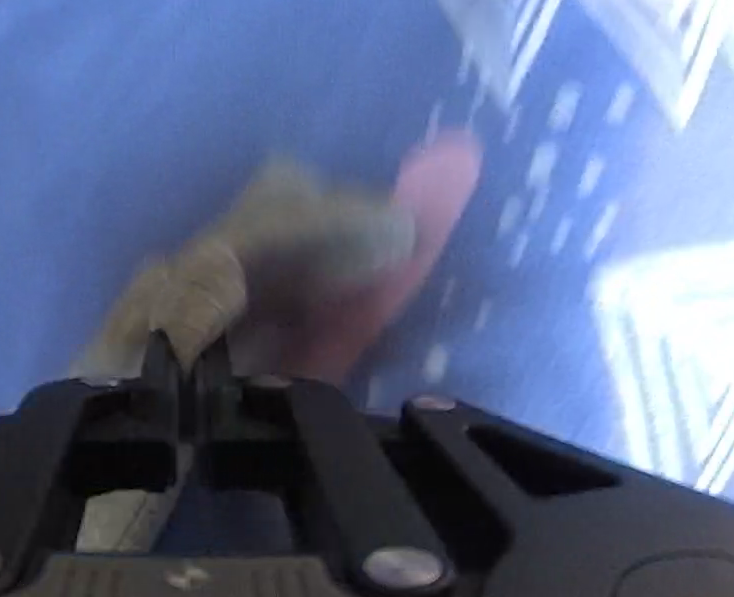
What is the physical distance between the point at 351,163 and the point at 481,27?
0.055m

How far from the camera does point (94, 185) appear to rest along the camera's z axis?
28.2 cm

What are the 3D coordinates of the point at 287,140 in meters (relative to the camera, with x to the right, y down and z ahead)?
(-0.024, -0.049, 0.229)

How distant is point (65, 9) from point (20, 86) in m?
0.054

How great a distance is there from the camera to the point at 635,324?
15.0cm

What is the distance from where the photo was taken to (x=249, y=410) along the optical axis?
0.102 m

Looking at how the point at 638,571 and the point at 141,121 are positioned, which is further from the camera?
the point at 141,121

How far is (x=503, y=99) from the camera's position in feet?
0.621

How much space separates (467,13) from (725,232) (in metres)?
0.102

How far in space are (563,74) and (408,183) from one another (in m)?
0.050

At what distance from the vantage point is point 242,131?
24.4cm

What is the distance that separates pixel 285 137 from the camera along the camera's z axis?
231mm

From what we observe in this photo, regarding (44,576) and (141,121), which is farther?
(141,121)

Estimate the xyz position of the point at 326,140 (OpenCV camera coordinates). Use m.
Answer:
(-0.012, -0.047, 0.220)

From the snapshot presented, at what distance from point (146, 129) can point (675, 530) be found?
0.257 meters

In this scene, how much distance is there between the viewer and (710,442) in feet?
0.444

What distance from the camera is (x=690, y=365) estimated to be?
14.2 cm

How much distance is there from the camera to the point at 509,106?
0.188 metres

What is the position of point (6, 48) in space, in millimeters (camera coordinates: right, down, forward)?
(-215, -150, 395)

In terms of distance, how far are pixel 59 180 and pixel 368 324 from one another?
18.7 cm
